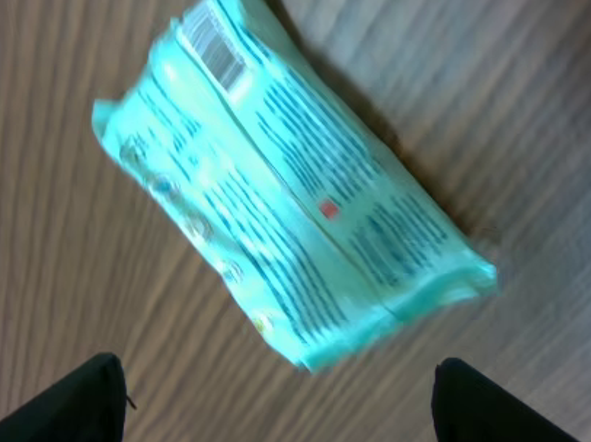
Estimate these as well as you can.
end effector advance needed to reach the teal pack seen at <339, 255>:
5 cm
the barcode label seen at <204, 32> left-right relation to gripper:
left
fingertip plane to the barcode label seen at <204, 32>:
8 cm
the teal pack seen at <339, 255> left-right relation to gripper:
right
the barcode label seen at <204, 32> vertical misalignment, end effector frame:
6 cm up
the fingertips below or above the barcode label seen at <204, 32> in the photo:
below
